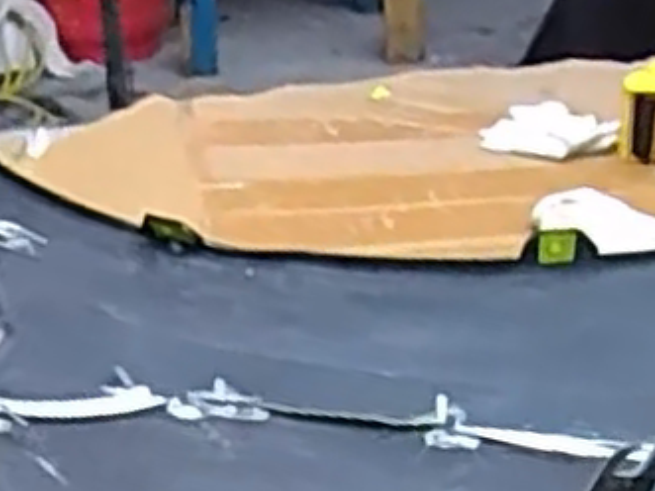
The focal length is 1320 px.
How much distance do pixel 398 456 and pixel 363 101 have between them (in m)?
0.58

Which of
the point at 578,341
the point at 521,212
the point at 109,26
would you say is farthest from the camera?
the point at 109,26

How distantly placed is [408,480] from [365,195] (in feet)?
1.36

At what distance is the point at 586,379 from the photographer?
2.166ft

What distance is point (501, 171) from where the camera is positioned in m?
0.97

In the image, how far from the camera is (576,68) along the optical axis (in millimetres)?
1149

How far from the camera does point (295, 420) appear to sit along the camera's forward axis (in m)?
0.58

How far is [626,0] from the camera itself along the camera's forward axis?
2165mm

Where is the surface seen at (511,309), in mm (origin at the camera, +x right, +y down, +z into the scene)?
(106, 37, 753)

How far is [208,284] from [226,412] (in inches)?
8.25

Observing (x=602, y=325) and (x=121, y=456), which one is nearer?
(x=121, y=456)

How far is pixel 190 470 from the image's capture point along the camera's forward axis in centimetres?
53.1

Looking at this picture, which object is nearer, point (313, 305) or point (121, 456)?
point (121, 456)

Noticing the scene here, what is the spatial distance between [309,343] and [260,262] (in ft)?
0.41

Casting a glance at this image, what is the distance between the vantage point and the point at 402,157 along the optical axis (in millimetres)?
1012

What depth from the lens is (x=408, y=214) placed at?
35.69 inches

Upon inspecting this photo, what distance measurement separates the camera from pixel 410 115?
1.08 m

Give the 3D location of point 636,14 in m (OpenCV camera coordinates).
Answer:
(0.505, -0.377, 2.138)

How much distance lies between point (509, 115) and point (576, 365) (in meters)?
0.40

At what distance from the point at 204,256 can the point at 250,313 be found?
3.71 inches

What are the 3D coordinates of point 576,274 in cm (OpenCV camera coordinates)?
(14.9, 1.7, 77.8)

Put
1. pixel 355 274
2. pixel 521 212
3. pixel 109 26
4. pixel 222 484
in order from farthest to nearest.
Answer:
pixel 109 26 > pixel 521 212 > pixel 355 274 > pixel 222 484
